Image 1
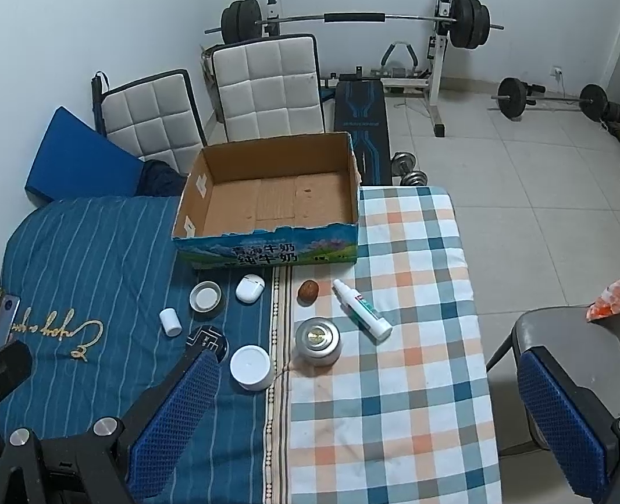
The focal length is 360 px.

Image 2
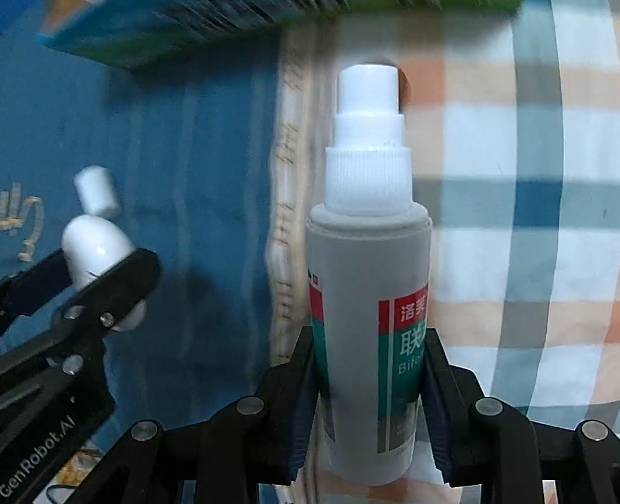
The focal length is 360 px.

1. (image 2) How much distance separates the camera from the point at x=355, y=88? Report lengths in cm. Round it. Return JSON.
{"result_cm": 9}
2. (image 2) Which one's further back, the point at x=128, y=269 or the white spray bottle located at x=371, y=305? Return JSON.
{"result": "point at x=128, y=269"}
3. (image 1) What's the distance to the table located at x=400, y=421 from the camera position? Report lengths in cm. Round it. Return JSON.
{"result_cm": 47}
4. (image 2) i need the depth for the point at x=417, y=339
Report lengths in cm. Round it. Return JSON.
{"result_cm": 9}
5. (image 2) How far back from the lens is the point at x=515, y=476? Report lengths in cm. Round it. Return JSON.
{"result_cm": 5}
